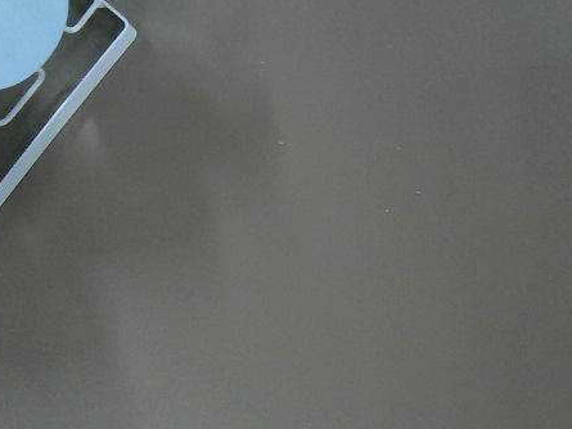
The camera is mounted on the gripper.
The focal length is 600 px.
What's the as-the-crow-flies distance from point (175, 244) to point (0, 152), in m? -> 0.126
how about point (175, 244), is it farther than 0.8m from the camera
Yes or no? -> no
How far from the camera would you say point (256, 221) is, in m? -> 0.370
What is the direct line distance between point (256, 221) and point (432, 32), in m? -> 0.158
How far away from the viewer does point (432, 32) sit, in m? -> 0.367
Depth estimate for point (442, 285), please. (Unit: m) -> 0.351
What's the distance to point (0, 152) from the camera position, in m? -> 0.394
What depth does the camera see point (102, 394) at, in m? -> 0.373
